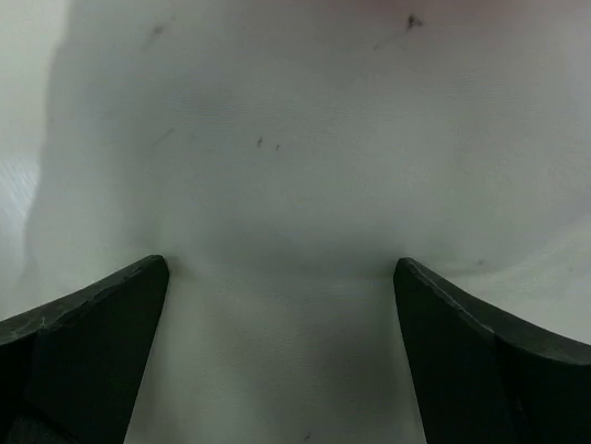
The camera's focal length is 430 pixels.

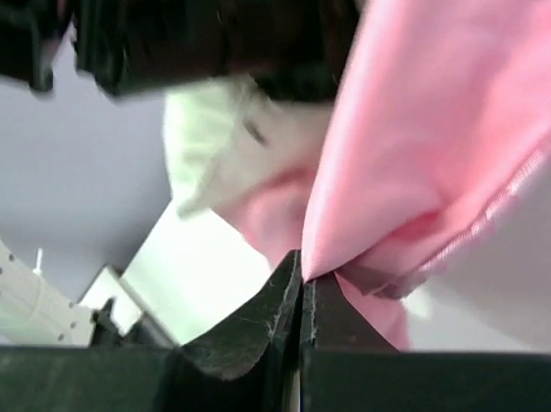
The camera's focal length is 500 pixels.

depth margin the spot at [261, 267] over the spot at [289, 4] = 389 millimetres
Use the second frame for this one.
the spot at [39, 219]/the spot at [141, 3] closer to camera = the spot at [141, 3]
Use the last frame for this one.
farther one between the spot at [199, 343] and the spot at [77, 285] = the spot at [77, 285]
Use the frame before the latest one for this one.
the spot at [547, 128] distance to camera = 141 millimetres
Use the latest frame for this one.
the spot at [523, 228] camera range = 426 millimetres
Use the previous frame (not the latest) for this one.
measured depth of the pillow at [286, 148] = 141 millimetres
